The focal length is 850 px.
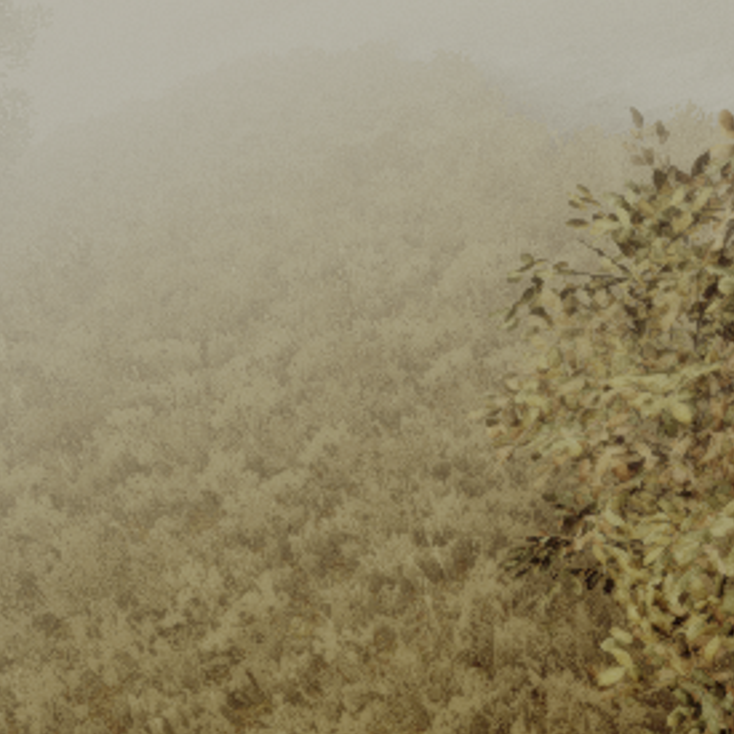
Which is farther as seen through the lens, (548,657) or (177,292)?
(177,292)

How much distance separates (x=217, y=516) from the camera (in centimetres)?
777

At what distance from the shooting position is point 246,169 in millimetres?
17903

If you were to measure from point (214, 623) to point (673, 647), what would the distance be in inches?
136

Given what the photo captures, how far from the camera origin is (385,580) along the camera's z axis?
6048 mm

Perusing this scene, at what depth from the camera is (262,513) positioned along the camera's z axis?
22.0 ft

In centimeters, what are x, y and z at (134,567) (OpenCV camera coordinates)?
(-185, 159, 646)

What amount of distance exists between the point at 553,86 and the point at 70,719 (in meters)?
14.7

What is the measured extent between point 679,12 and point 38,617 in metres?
17.5

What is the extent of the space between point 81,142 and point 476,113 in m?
18.8

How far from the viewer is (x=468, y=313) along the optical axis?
27.6ft

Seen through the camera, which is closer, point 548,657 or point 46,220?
point 548,657

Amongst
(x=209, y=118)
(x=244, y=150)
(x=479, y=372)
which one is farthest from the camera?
(x=209, y=118)

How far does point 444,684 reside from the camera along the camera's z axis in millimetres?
4885

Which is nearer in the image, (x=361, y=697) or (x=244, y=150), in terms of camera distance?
(x=361, y=697)

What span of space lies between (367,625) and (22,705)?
2.62m

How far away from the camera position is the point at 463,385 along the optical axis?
732 cm

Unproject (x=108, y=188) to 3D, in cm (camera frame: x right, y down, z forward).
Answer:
(-629, -416, 2081)

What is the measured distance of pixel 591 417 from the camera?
402cm

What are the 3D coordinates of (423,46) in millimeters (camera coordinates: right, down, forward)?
(1341, -8514, 25378)

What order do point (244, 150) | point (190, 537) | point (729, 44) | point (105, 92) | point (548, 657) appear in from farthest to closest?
point (105, 92)
point (244, 150)
point (729, 44)
point (190, 537)
point (548, 657)

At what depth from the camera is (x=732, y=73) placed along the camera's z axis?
14405 mm

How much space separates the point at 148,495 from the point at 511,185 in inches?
268
